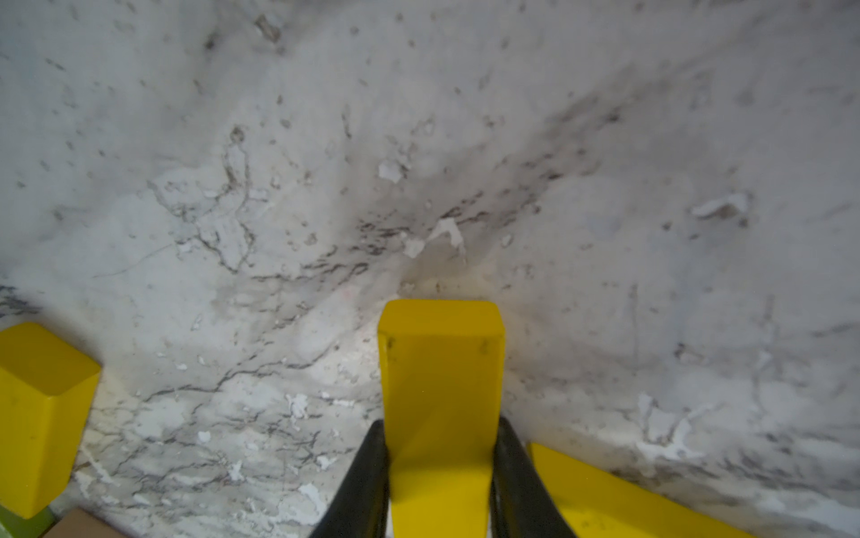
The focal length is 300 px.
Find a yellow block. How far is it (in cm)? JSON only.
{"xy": [431, 479], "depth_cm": 7.9}
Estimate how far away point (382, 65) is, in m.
0.066
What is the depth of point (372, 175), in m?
0.074
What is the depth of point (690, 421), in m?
0.086
